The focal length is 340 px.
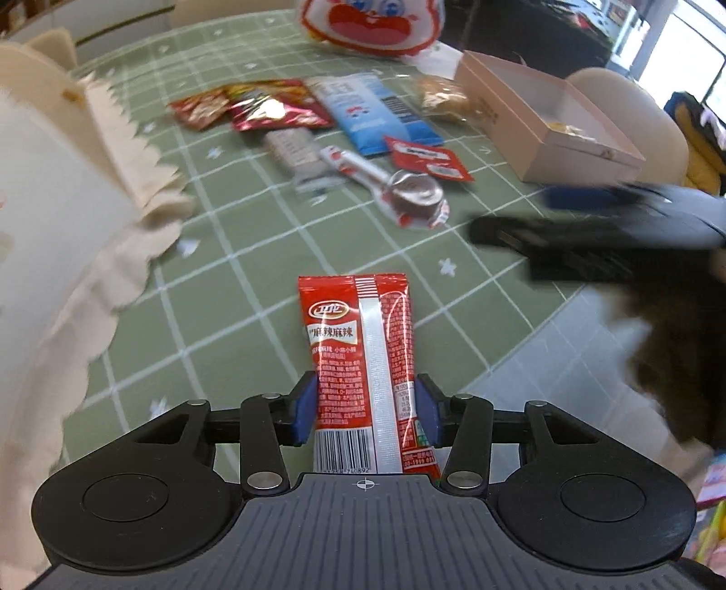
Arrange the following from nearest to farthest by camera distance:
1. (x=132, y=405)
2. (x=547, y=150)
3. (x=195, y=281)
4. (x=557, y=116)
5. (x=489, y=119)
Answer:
(x=132, y=405)
(x=195, y=281)
(x=547, y=150)
(x=489, y=119)
(x=557, y=116)

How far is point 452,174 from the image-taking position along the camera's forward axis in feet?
0.894

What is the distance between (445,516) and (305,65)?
1.632 feet

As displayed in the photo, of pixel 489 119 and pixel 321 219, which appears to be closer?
pixel 321 219

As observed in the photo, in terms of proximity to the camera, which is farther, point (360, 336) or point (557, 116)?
point (557, 116)

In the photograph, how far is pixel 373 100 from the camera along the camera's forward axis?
0.313m

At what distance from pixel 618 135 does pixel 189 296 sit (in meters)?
0.526

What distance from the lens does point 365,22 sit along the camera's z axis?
0.368 m

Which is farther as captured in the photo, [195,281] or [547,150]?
[547,150]

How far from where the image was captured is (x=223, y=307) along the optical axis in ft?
0.622

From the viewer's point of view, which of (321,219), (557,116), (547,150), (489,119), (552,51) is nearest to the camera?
(321,219)

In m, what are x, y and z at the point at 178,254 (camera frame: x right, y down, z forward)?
(-0.125, -0.030, 0.204)

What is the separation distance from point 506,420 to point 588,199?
0.170 meters

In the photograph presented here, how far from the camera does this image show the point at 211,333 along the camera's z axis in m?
0.180

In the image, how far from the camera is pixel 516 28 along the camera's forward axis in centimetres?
149.1

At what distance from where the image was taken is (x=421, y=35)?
15.55 inches

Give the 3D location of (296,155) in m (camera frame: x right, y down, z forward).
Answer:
(-0.055, -0.118, 0.258)

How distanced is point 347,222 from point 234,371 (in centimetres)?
12.8

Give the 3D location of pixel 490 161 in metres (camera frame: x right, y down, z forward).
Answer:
(0.130, -0.141, 0.311)

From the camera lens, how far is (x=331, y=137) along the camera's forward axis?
29.0 centimetres

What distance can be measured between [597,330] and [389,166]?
0.735 ft

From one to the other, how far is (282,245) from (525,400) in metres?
0.186

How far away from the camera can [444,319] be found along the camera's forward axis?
0.687 ft
